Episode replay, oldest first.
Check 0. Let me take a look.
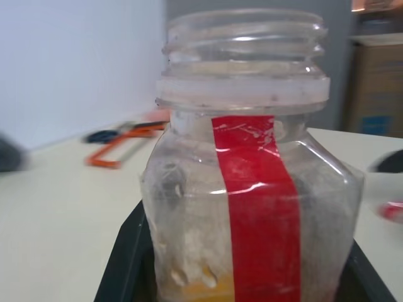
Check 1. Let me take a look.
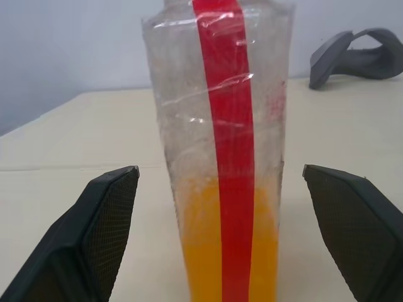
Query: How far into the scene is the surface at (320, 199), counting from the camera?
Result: 8.7 cm
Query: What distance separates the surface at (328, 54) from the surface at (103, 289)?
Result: 47.7 cm
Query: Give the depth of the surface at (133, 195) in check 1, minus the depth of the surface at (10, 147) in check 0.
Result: -31.5 cm
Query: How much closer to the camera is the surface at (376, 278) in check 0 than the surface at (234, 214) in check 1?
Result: 2.2 cm
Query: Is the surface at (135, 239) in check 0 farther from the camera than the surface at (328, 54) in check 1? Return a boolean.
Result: false
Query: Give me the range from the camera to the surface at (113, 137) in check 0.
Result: 55.8 cm
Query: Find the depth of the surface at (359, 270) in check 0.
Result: 6.4 cm
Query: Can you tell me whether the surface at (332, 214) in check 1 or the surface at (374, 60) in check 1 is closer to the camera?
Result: the surface at (332, 214) in check 1
